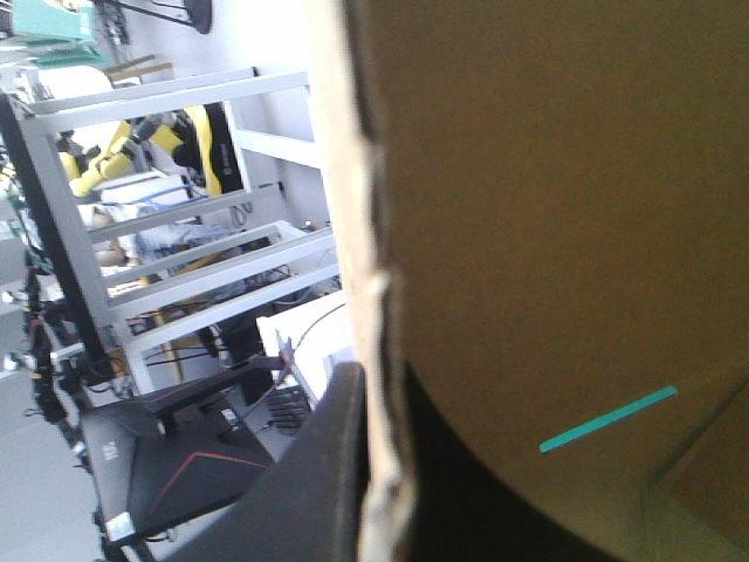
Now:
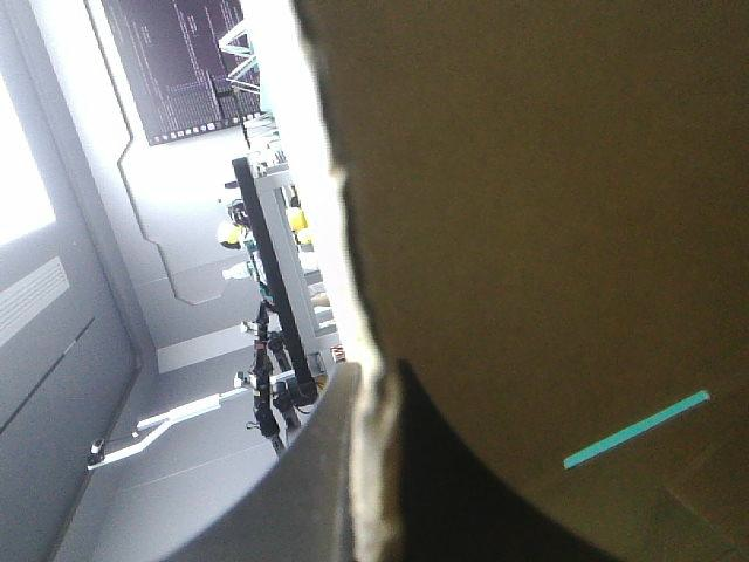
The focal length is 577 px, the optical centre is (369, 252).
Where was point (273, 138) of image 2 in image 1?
[29, 67]
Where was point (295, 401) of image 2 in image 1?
[86, 380]
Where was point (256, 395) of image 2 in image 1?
[36, 378]
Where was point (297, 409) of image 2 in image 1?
[88, 388]
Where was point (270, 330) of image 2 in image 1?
[44, 299]
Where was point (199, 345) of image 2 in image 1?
out of view
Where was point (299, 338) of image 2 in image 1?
[87, 310]
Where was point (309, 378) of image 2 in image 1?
[102, 355]
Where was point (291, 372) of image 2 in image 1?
[77, 348]
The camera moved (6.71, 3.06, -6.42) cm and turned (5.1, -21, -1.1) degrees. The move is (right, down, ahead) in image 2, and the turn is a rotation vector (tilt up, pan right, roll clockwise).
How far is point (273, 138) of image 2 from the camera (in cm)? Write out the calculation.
In image 1: (29, 67)
Lens distortion: small
Without the rotation = (29, 67) rotated by (-5.1, 21, 1.1) degrees = (279, 138)
Parallax in x = 279 - 273 = 6 px, too small to triangulate
Estimated depth ~ 352.9 cm
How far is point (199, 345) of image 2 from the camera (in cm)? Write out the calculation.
In image 1: out of view, so can't triangulate
Estimated depth ~ 469.3 cm
